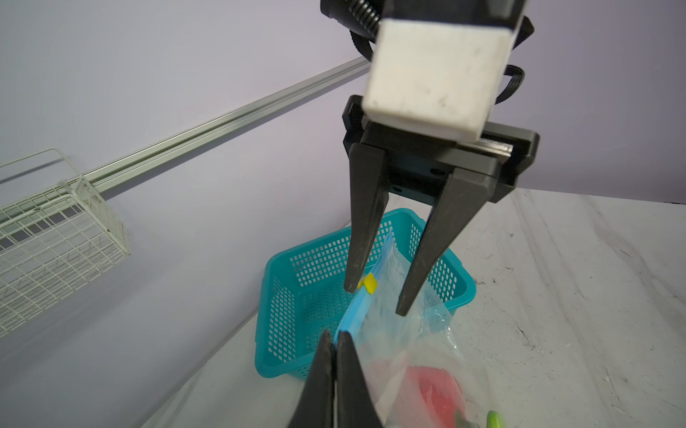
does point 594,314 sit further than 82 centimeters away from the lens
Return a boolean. false
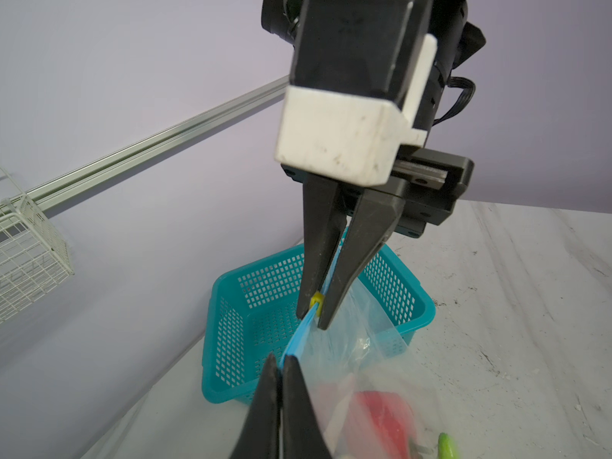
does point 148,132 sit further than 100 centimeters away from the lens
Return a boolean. false
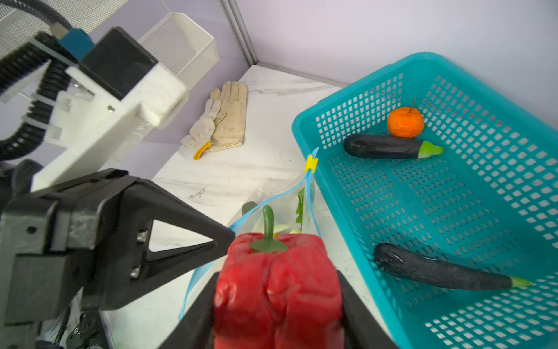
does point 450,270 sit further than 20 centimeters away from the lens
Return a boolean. true
